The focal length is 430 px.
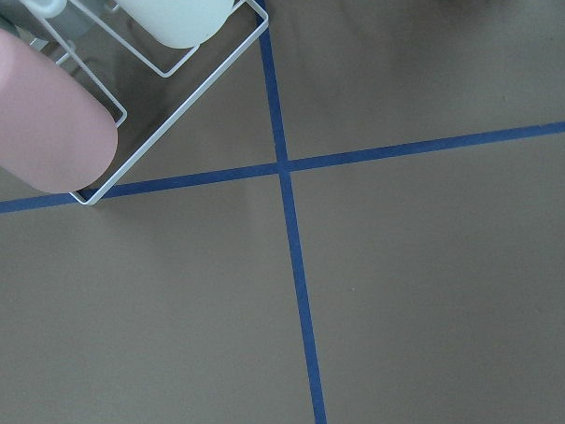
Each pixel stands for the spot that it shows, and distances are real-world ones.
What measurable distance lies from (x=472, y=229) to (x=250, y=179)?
0.198 m

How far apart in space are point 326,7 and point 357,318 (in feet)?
0.897

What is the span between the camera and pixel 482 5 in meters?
0.386

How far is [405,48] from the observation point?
1.257 ft

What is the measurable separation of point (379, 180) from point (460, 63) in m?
0.128

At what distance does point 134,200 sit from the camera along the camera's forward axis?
1.229 feet

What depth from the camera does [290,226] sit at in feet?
1.235

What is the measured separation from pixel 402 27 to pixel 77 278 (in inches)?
14.06

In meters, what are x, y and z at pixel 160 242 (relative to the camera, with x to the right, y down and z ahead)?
(-0.105, 0.026, 0.374)

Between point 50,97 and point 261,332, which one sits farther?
point 261,332

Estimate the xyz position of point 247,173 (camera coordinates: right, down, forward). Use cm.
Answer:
(-3.1, -3.4, 37.7)

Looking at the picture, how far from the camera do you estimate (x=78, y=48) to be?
377 millimetres

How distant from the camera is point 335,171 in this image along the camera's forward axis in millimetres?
379

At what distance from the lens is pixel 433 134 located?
0.381 metres

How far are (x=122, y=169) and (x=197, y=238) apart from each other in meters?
0.085

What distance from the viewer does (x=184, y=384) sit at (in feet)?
1.213

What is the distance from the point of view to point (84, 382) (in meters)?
0.368

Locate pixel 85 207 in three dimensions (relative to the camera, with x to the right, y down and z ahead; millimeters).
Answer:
(-169, -4, 373)

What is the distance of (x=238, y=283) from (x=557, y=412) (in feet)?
0.985

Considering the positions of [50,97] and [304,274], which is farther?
[304,274]

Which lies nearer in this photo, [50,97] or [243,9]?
[50,97]
